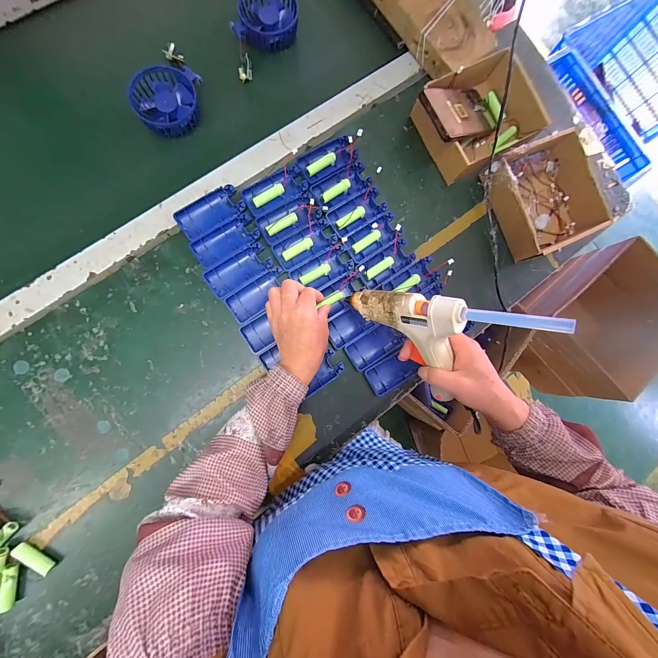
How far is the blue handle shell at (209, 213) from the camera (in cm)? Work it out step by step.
Edge pixels: (177, 224), (235, 191)
Physical size ≈ 9.7 cm
Size in the image = √((235 − 177)² + (224 − 191)²) = 67 px
Focal length ≈ 280 px
Distance from the camera = focal length × physical size ÷ size in the image = 280 × 9.7 ÷ 67 = 40.5 cm
